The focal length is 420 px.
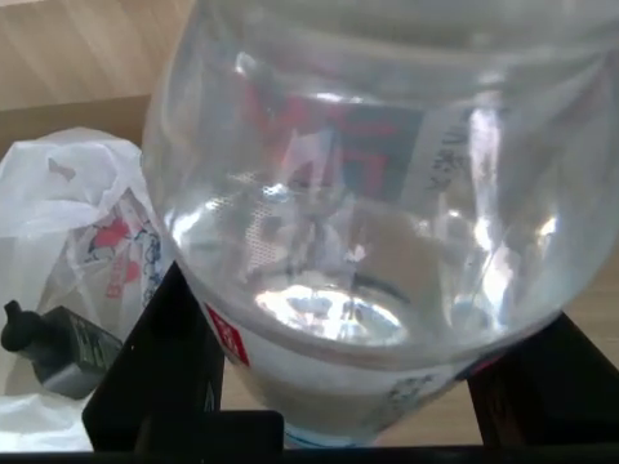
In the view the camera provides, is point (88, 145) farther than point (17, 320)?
Yes

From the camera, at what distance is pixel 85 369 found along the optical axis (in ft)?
1.069

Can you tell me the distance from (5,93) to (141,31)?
260mm

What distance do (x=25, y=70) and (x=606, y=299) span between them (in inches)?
29.37

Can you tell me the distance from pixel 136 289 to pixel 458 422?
34.0 centimetres

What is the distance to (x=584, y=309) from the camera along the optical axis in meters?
0.394

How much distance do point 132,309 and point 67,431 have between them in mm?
144

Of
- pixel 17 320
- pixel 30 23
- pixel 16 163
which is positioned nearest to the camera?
pixel 17 320

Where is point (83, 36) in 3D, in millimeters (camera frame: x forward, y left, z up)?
(516, 287, 248)

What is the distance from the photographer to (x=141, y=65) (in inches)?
21.65

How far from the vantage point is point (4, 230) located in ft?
1.390

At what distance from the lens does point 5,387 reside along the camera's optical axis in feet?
1.305

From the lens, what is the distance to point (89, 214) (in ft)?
1.521

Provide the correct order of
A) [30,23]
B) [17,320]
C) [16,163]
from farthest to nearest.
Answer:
[30,23] > [16,163] > [17,320]

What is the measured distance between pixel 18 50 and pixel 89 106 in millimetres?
109

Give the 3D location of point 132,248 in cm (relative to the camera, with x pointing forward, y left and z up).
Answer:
(46.5, 20.1, -1.8)

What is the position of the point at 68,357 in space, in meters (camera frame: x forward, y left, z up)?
(0.316, 0.186, -0.097)

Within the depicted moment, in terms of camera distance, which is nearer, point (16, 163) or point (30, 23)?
point (16, 163)

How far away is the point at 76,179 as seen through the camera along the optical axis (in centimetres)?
45.1

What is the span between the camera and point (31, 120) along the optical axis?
24.55 inches

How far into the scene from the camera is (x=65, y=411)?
31.2 cm

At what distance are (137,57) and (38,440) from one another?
453 mm

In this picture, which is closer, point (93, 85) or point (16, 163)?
point (16, 163)
